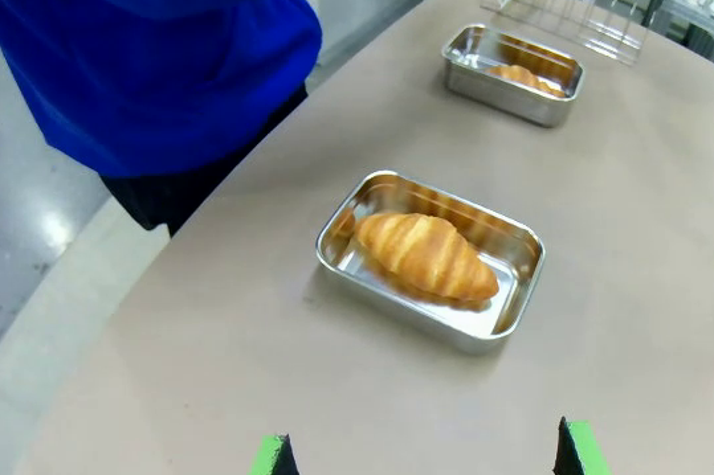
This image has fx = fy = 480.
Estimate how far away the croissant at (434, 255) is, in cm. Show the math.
True size: about 14.3 cm
Opposite edges: (362, 219), (497, 287)
Size in pixels = sqrt((497 - 362)^2 + (287 - 219)^2) = 151 px
Distance = focal length * true size / size in pixels = 480 * 14.3 / 151 = 45.5 cm
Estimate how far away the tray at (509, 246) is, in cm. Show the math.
True size: about 12.5 cm
Opposite edges: (399, 317), (459, 198)
Size in pixels = sqrt((459 - 399)^2 + (317 - 198)^2) = 133 px
Distance = focal length * true size / size in pixels = 480 * 12.5 / 133 = 45.1 cm
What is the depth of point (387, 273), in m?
0.45
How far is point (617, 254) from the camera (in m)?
0.50
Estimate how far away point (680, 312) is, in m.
0.47
